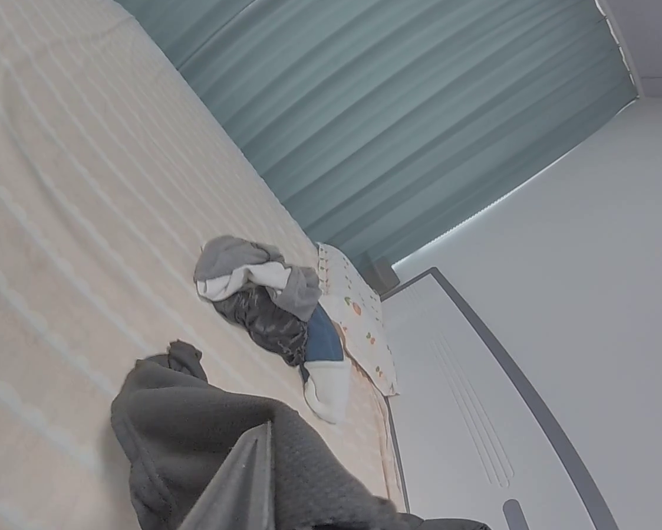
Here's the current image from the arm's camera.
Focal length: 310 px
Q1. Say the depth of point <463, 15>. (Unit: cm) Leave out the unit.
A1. 138.9

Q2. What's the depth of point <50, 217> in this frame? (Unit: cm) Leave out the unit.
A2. 26.9

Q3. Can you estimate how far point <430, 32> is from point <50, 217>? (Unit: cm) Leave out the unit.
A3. 189.6

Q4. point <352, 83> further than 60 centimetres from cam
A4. yes

